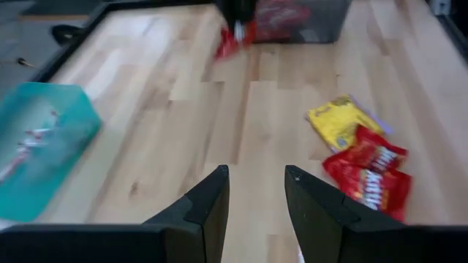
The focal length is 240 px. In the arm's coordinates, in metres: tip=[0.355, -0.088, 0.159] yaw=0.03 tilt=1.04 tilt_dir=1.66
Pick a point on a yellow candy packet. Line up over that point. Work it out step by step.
Yellow candy packet: at (333, 117)
Going straight down, the gripper lands at: (262, 255)
Offset right in the picture ≈ 0.102 m
Offset up in the picture ≈ 0.153 m
Picture right, in the arm's axes = (cos(yaw), sin(yaw)) = (cos(0.03), sin(0.03)) = (1.000, 0.030)
Picture up, in the arm's axes = (-sin(yaw), cos(yaw)) = (-0.030, 1.000)
Move = offset right × picture right + offset up × picture up = 0.102 × (1.000, 0.030) + 0.153 × (-0.030, 1.000) = (0.097, 0.156) m
New position = tip + move = (0.355, -0.088) + (0.097, 0.156) = (0.452, 0.068) m
Distance to move = √(0.097² + 0.156²) = 0.184 m
Lined up already (within 0.02 m)? 0.184 ≥ 0.02, so no
